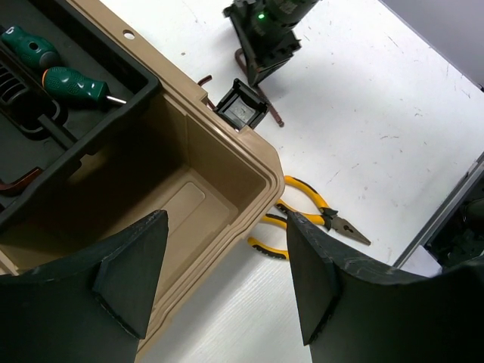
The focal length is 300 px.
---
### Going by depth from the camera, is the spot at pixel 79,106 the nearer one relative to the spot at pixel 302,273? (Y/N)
N

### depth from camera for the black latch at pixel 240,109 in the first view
The black latch at pixel 240,109 in the first view sits about 0.340 metres away.

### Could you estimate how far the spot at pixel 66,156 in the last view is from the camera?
About 0.254 metres from the camera.

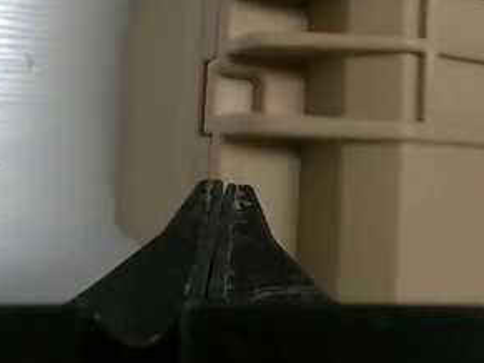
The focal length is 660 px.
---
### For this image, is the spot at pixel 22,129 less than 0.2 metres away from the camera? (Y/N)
N

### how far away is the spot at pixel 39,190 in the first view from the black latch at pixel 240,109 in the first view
I'd say 0.214 metres.

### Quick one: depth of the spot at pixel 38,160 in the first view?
I'd say 0.296 metres.

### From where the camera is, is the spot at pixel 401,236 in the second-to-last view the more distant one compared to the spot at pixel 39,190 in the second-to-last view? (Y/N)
Y

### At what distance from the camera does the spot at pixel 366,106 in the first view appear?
Approximately 0.520 metres.

